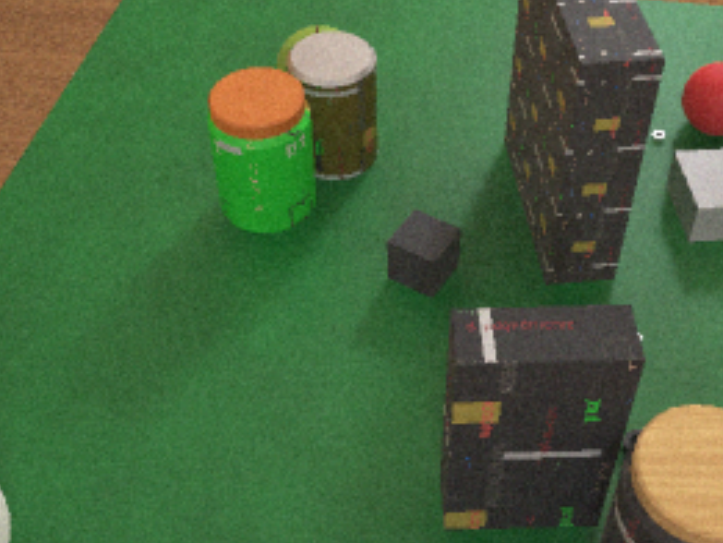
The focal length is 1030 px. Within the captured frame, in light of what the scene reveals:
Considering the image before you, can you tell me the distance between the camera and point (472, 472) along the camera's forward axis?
620 millimetres

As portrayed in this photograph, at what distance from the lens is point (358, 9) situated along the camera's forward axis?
1.07 metres

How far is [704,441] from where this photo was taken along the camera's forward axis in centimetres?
55.4

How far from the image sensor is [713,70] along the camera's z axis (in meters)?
0.89

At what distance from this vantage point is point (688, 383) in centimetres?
74.4

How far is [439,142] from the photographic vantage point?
3.032ft
